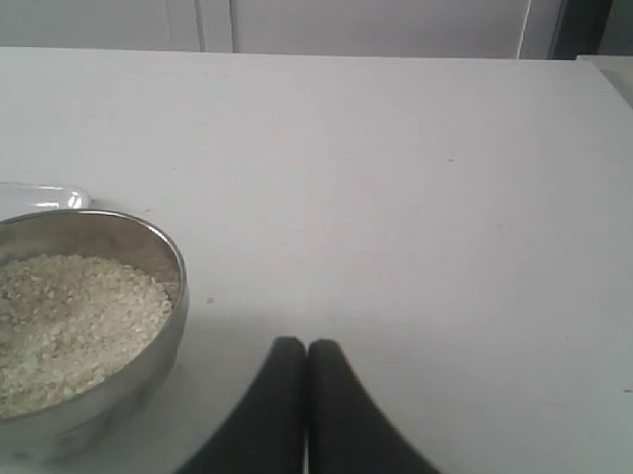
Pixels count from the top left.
### In this picture, how far from the camera is the point at column 209, row 244?
The z-distance from the camera to the point at column 209, row 244 is 41.8 cm.

### Which of the point at column 545, row 73 and the point at column 345, row 225 is the camera farther from?
For the point at column 545, row 73 versus the point at column 345, row 225, the deeper object is the point at column 545, row 73.

### The point at column 446, row 229 is how far from the camera?
The point at column 446, row 229 lies at roughly 44.1 cm from the camera.

### The point at column 151, row 454 — depth?
The z-distance from the camera to the point at column 151, row 454 is 27.8 cm.

